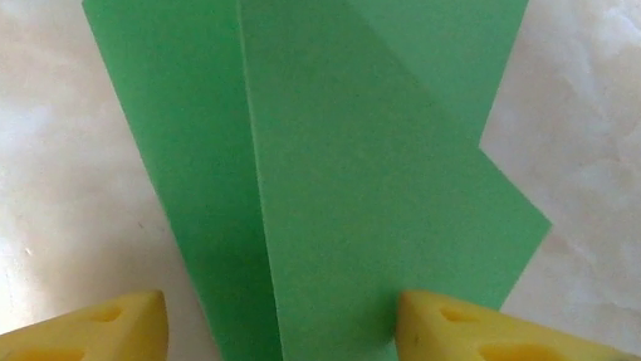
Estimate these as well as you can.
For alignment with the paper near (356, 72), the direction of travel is right.
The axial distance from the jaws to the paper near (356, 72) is 39 mm.
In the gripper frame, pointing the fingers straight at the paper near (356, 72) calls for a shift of 17 mm to the right and 35 mm up.
